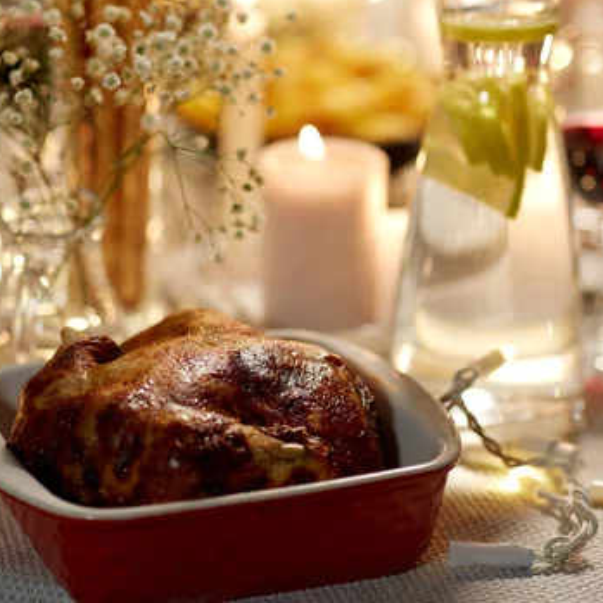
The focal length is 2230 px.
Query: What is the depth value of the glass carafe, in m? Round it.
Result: Roughly 1.1 metres.
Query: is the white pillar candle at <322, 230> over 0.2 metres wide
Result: No.
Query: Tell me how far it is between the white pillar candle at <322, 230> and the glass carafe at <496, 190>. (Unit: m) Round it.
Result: Roughly 0.2 metres.
